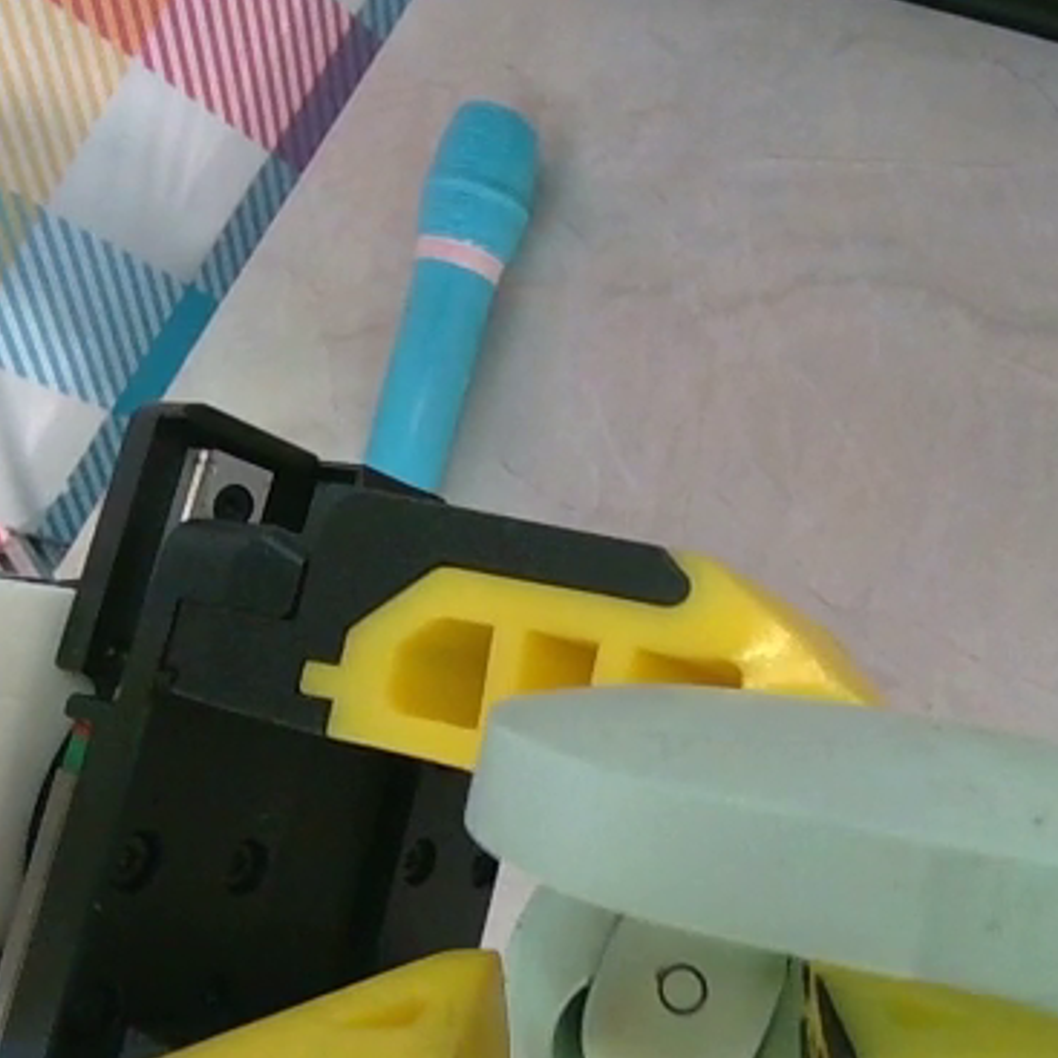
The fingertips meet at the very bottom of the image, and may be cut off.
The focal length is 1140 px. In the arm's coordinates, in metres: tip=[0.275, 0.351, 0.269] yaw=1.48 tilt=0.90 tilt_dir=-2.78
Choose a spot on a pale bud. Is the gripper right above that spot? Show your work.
Pale bud: pixel (678, 1016)
Where the gripper would land: (672, 1009)
Gap right in the picture ≈ 0.000 m
Gap up in the picture ≈ 0.000 m
Picture right, in the arm's axes = (cos(yaw), sin(yaw)) = (cos(1.48), sin(1.48)) = (0.091, 0.996)
Picture up, in the arm's axes = (-sin(yaw), cos(yaw)) = (-0.996, 0.091)
Move = gap right · picture right + gap up · picture up = 0.000 · (0.091, 0.996) + 0.000 · (-0.996, 0.091) = (0.000, 0.000) m
Target = tip + move = (0.275, 0.351) + (0.000, 0.000) = (0.275, 0.351) m
Length of the move = √(0.000² + 0.000²) = 0.000 m
Lined up (within 0.02 m)? 0.000 < 0.02, so yes
